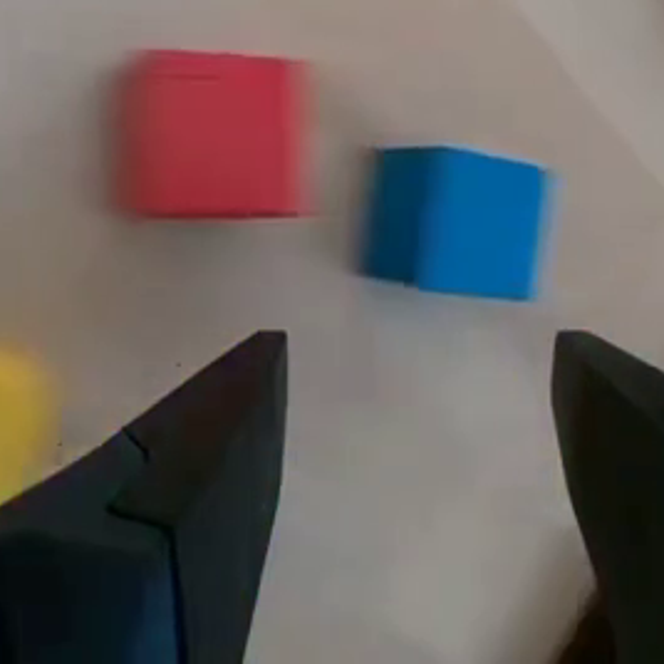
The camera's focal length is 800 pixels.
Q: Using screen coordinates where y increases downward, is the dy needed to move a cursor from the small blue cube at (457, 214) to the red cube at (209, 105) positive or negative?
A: negative
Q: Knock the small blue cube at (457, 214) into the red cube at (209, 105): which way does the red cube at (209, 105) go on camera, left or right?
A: left
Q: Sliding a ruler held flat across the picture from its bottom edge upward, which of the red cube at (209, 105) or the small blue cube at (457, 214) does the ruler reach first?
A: the small blue cube
